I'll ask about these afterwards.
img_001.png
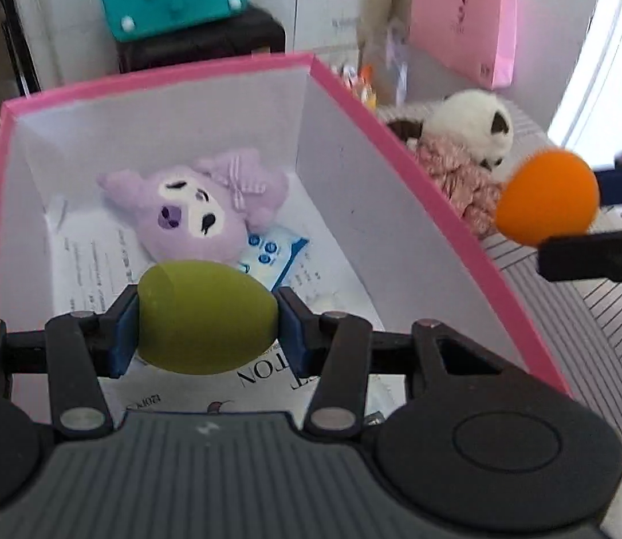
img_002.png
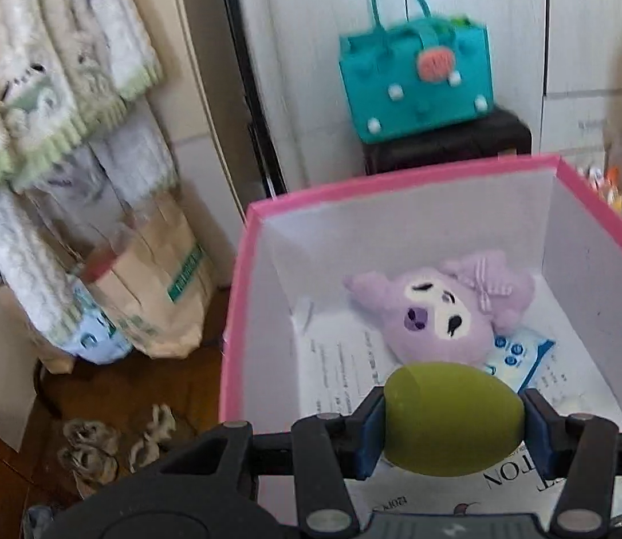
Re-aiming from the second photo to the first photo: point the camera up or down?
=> down
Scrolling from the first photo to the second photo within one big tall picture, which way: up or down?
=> up
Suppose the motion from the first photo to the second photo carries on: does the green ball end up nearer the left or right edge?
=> right
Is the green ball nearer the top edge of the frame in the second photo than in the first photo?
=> no
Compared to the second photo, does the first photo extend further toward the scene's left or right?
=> right
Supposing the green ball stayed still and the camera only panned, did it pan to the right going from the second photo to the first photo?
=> yes
